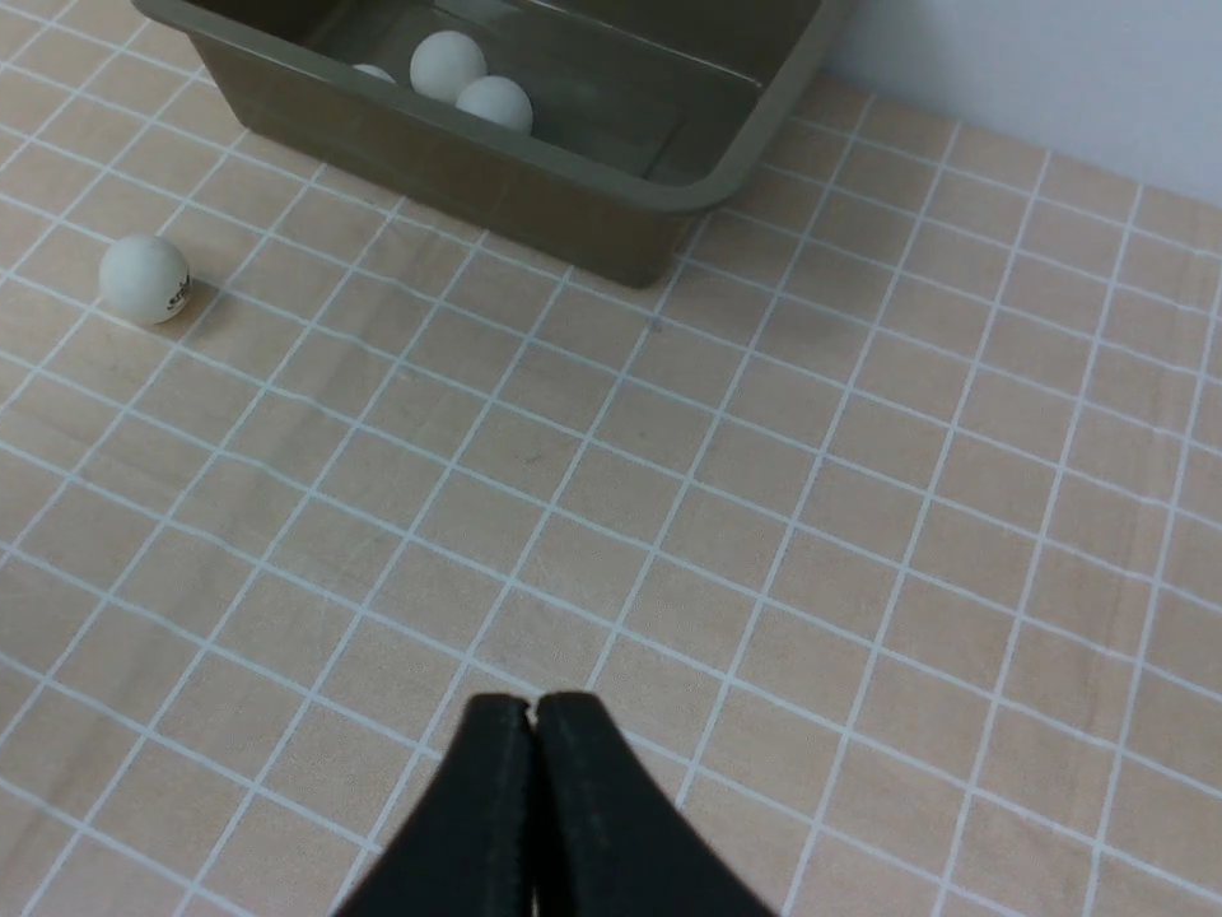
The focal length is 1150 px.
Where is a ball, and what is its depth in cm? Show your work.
Pixel: (144, 278)
Edges: (99, 288), (188, 270)
Size in the image = sqrt((188 - 99)**2 + (288 - 270)**2) = 91 px
Actual size ~ 4.0 cm
Distance = focal length * actual size / size in the image = 1150 * 4.0 / 91 = 50.5 cm
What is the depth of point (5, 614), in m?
0.47
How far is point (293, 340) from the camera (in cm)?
54.2
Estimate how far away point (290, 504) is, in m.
0.49
